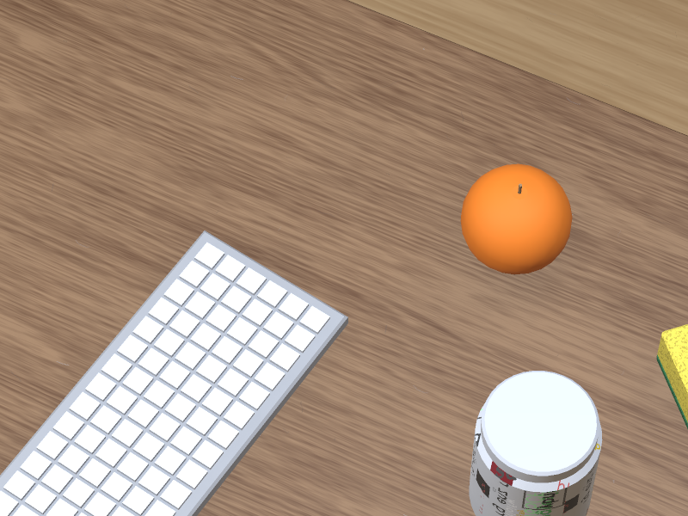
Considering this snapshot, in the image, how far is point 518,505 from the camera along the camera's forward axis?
1825mm

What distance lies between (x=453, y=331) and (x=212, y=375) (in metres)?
0.182

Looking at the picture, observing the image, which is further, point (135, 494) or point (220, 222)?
point (220, 222)

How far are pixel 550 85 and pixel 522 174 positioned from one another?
0.150m

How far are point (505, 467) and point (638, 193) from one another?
325 mm

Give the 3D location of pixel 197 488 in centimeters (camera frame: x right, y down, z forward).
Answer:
(-10.3, 16.2, 189.3)

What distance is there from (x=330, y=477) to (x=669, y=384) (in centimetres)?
25.6

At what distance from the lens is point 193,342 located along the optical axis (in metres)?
1.952

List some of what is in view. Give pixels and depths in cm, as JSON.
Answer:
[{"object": "keyboard", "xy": [175, 393], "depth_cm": 193.1}]

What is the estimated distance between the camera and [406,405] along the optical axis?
1.943 meters

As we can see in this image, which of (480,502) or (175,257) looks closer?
(480,502)

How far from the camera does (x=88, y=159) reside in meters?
2.047

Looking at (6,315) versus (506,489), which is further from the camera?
(6,315)

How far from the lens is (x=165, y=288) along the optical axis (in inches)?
77.74

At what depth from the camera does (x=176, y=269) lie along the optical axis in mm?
1983

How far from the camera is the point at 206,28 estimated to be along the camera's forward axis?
83.05 inches

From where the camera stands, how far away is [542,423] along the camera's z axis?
5.925 feet

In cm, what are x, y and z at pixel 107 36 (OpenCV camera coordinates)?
(-18.5, -17.4, 210.5)
